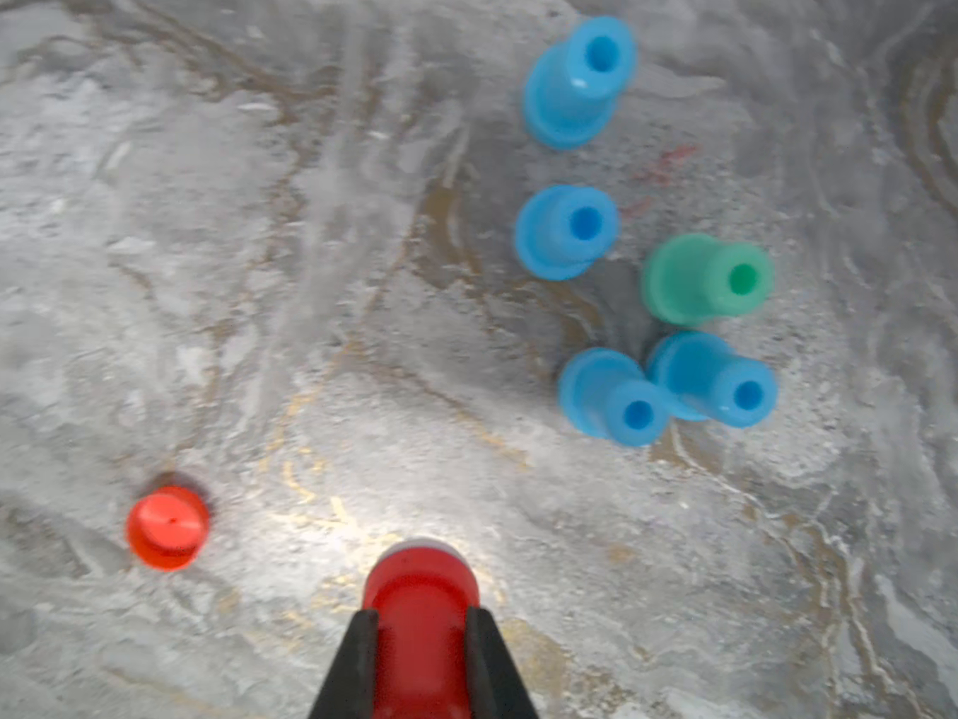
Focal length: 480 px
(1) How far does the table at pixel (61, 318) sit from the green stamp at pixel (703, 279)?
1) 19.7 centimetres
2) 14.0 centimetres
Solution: 1)
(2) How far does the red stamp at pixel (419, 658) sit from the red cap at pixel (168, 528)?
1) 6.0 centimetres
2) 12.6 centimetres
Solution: 2)
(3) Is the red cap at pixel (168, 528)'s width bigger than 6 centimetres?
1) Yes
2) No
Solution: 2)
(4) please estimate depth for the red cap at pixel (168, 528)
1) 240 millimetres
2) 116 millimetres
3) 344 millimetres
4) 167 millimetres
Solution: 4)
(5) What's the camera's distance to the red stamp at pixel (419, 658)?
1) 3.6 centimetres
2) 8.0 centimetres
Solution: 2)
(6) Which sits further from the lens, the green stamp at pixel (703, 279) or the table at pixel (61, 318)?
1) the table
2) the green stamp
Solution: 1)
